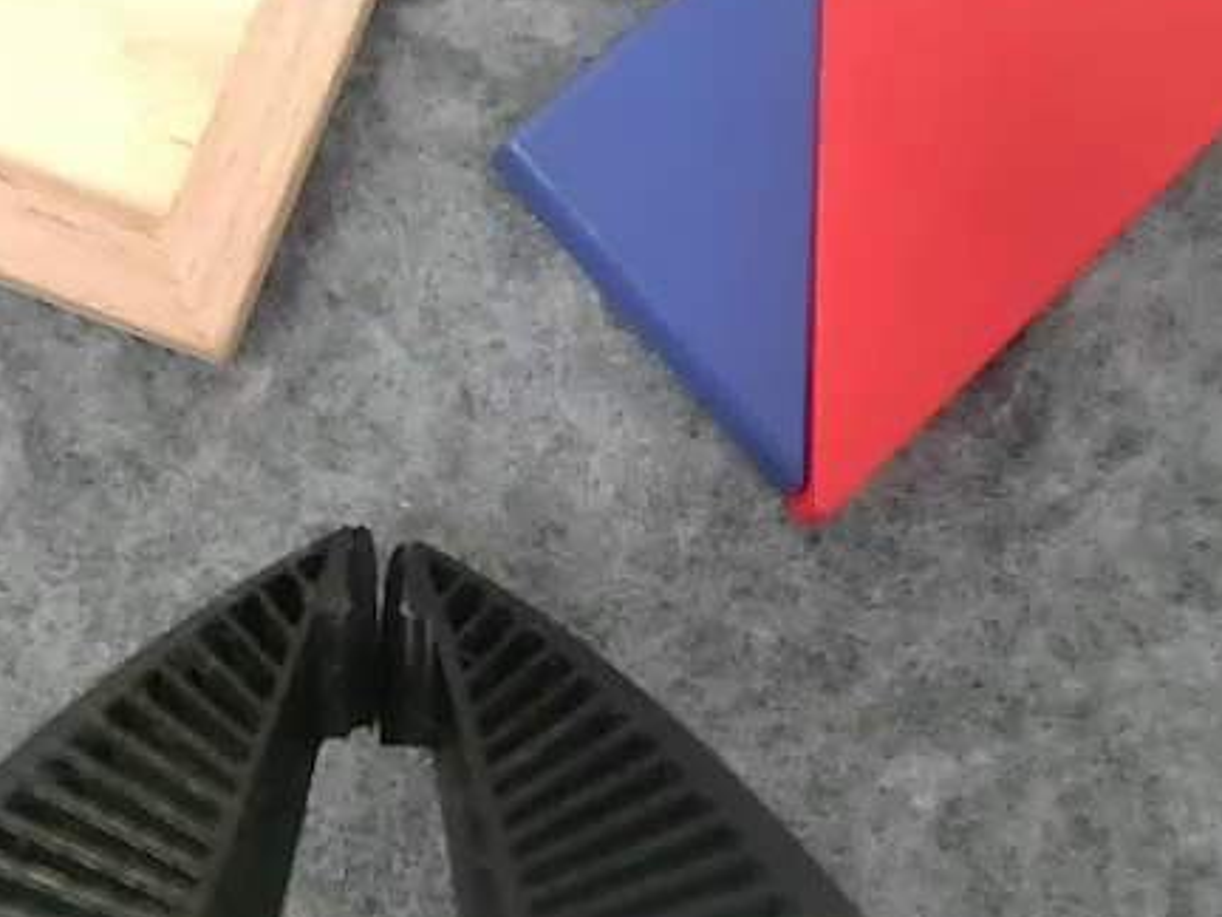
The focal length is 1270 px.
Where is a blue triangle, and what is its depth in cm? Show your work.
Pixel: (671, 165)
Opposite edges: (501, 173), (812, 184)
Size in pixels = sqrt((812 - 501)^2 + (184 - 173)^2) = 311 px
Physical size: about 3.4 cm
Depth = focal length * physical size / size in pixels = 1270 * 3.4 / 311 = 13.9 cm
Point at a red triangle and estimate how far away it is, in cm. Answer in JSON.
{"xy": [1028, 75], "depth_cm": 14.2}
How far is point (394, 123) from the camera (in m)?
0.14
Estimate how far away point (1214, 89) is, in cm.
14.4
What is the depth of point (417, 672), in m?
0.12
